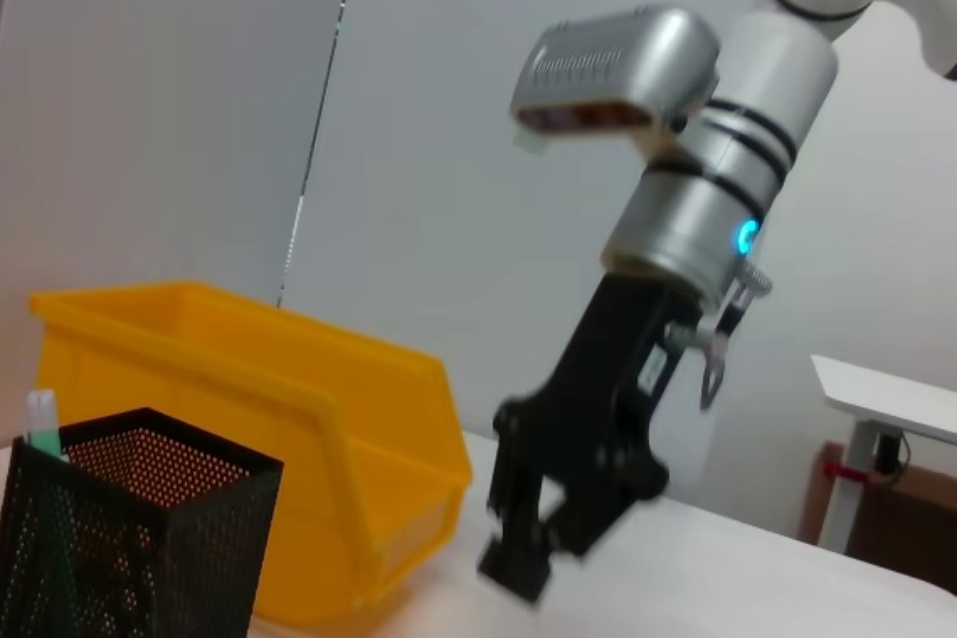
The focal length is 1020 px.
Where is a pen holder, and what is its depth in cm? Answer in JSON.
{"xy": [137, 537], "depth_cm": 33.6}
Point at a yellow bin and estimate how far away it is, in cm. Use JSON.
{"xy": [345, 527], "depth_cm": 46.1}
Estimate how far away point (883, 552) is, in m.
2.095
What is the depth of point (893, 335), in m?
2.377
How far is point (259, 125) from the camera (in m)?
0.815
